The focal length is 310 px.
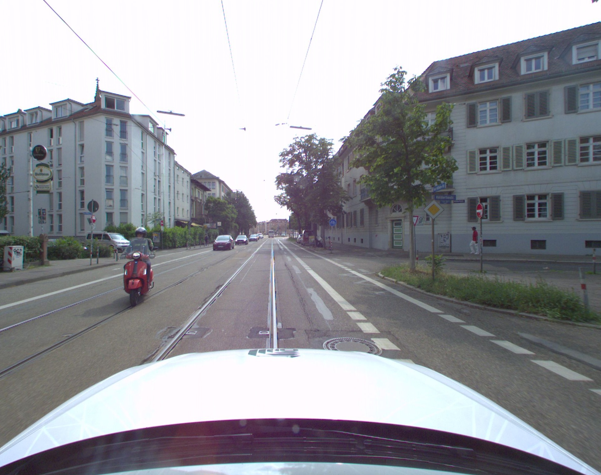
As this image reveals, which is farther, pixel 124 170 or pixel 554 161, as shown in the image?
pixel 124 170

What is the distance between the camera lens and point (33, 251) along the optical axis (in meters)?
13.1

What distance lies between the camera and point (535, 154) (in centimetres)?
2153

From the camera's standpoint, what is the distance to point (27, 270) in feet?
39.3

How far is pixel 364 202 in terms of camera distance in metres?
28.7

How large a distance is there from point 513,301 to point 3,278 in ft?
49.6

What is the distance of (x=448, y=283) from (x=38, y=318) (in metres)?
9.38

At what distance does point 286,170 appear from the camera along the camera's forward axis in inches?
1331

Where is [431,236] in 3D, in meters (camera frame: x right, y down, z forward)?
(9.46, -0.10, 23.80)

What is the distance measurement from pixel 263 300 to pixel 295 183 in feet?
86.2

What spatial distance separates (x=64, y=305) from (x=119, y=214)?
31.8 m

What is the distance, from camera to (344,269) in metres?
13.4

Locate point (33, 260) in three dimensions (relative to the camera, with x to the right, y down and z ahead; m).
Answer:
(-12.48, 1.06, 13.03)

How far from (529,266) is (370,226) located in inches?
585

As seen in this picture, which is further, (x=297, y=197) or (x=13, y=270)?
(x=297, y=197)

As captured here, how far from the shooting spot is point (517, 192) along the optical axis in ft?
71.3

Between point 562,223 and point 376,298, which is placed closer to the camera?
point 376,298

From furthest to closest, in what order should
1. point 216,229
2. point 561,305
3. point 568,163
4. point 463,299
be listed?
point 216,229, point 568,163, point 463,299, point 561,305

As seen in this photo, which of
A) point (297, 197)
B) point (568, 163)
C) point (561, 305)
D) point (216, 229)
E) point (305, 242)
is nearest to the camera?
point (561, 305)

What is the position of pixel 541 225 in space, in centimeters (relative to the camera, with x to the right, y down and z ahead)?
(1519, -76, 2132)

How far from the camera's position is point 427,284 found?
342 inches

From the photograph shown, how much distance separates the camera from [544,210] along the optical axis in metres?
21.7

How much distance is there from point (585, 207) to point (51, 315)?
2679 centimetres
